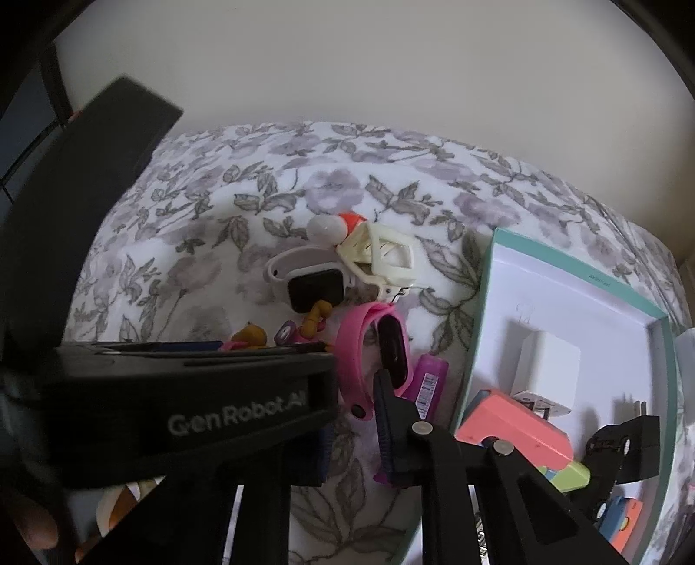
**Question:** Please tell me whether point column 319, row 104 or the pink wristband at pixel column 369, row 348 is farther from the camera.
**Answer:** Point column 319, row 104

**Question:** For point column 129, row 330 and point column 557, row 437, whose distance to the camera is larger?
**Answer:** Point column 129, row 330

**Question:** Report the depth value at point column 341, row 346. Give it in cm.
**Answer:** Approximately 12.5 centimeters

**Question:** How far away from the viewer does point column 355, row 506 sit? Give it in cm.
**Answer:** Approximately 12.1 centimeters

**Question:** Please tell me the depth of point column 379, row 354 as seen from the camera. Give it in cm.
**Answer:** Approximately 16.7 centimeters

